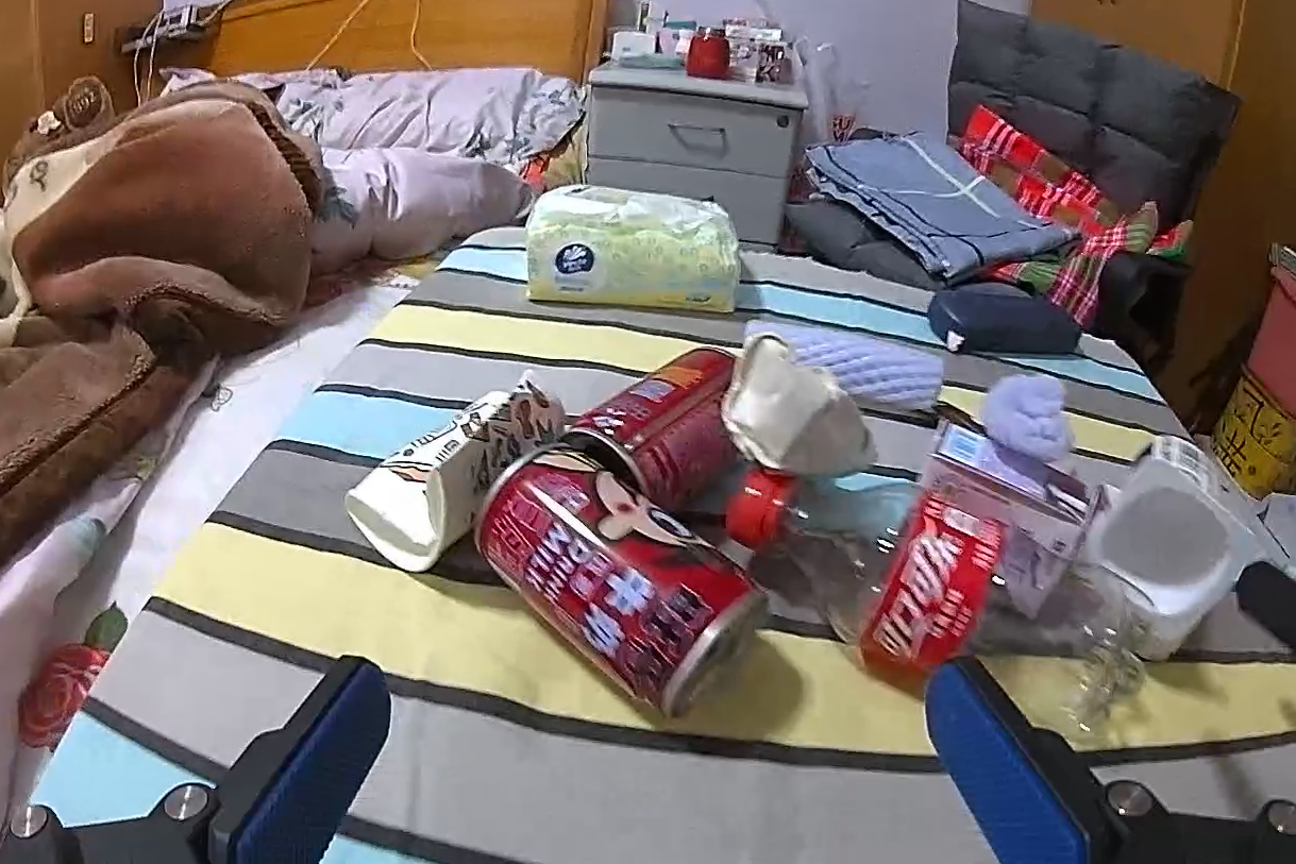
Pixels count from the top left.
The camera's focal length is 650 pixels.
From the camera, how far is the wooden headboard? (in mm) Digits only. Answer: 1195
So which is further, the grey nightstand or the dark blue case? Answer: grey nightstand
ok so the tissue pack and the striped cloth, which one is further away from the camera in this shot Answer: tissue pack
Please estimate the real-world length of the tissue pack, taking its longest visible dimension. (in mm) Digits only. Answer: 134
